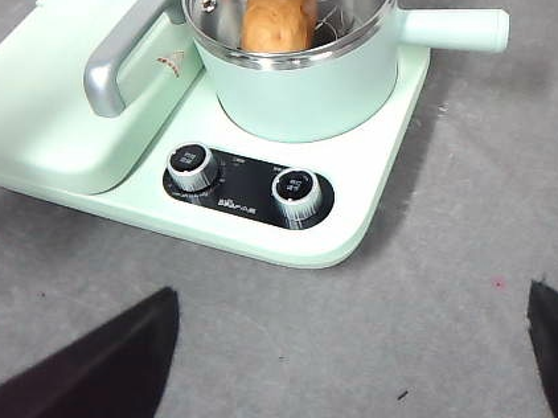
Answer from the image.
If I add a logo on one half, which half keeps it off the lid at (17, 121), right or left?
=> right
If this photo were flipped horizontally, left to right, would the orange-brown potato be on the left or right side of the lid?
=> left
Swiping the orange-brown potato away from the gripper: right or left, from the camera's view?
=> left
